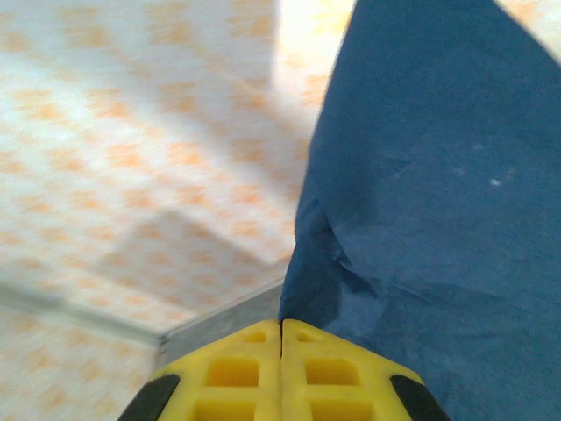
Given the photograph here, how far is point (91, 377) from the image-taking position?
86.8 cm

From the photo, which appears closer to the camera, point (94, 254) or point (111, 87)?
point (111, 87)

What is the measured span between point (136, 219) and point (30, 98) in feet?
0.843

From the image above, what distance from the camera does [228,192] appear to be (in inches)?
22.84

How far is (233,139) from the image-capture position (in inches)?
19.58

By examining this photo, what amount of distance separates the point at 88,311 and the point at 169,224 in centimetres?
48.2

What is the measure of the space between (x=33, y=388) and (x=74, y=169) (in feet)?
1.910

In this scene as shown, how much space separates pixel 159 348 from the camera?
1021 millimetres

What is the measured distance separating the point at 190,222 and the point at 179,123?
8.67 inches

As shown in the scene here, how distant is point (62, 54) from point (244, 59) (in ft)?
0.703

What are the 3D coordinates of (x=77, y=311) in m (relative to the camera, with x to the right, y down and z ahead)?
(-0.545, 0.275, 0.896)

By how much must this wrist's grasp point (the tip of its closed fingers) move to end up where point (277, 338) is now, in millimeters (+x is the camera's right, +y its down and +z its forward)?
(-2, -5, -15)

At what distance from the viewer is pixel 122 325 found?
3.161ft

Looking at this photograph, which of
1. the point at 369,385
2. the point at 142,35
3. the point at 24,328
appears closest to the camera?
the point at 369,385

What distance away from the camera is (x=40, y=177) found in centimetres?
54.9

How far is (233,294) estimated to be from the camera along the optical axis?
2.756 ft

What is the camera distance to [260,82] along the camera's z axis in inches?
16.96

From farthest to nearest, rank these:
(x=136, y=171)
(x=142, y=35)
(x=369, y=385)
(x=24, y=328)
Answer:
(x=24, y=328), (x=136, y=171), (x=142, y=35), (x=369, y=385)

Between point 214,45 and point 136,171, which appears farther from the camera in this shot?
point 136,171

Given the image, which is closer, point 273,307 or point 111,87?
point 111,87

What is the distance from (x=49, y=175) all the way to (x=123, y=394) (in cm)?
65.7

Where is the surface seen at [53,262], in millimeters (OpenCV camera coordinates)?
(-504, 120, 740)

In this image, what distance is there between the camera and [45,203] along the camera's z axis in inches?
23.43

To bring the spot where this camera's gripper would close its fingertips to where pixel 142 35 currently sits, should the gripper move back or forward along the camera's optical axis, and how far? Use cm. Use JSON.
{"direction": "forward", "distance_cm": 29.2}

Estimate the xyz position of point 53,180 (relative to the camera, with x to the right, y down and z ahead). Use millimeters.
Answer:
(-378, -45, 555)

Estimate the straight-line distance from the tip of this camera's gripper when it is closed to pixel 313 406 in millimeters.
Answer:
37

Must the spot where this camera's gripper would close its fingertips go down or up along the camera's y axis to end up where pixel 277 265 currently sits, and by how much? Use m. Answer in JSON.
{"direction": "down", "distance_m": 0.091}
